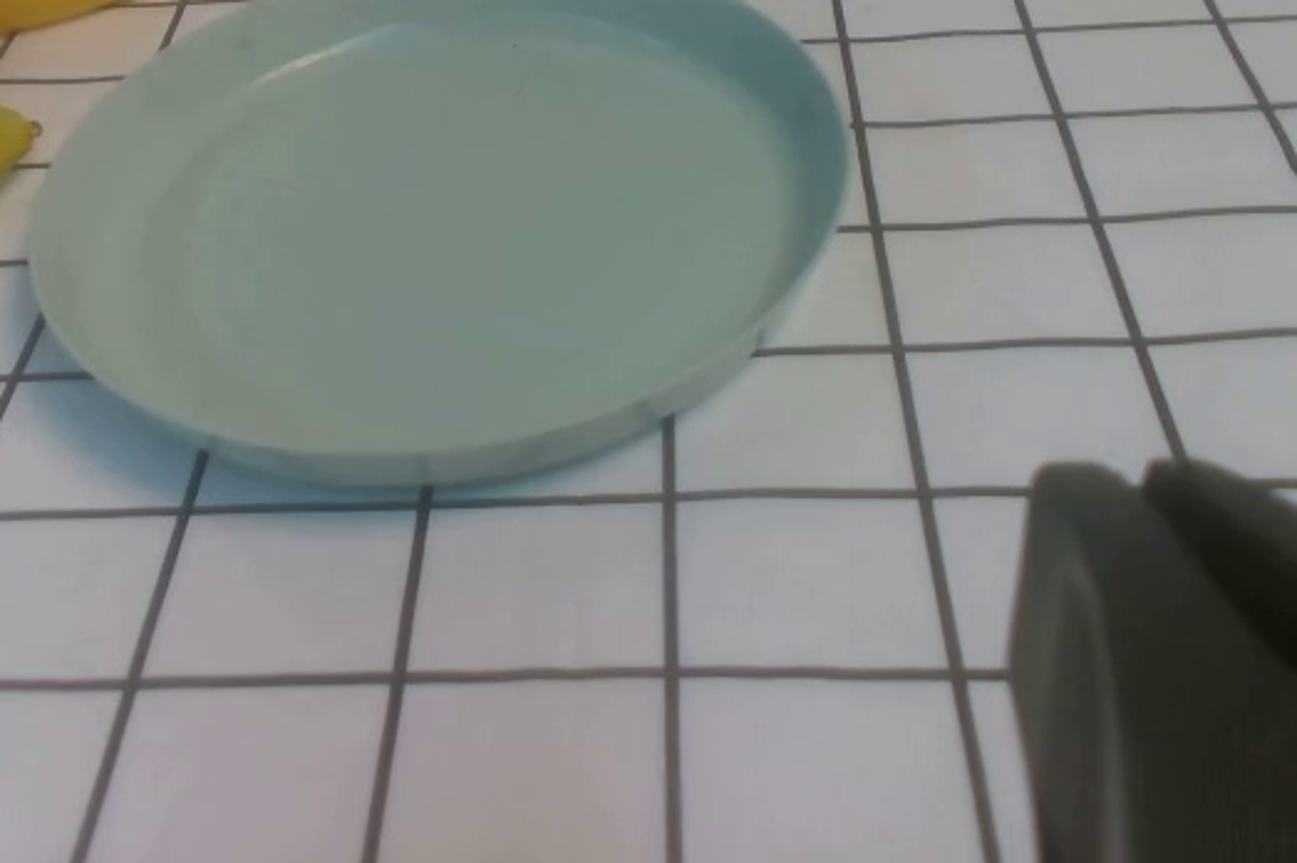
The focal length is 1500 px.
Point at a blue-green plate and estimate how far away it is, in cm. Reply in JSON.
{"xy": [437, 204], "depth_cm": 37.5}
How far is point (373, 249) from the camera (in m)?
0.364
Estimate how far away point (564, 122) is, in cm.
39.7
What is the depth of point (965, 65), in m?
0.404
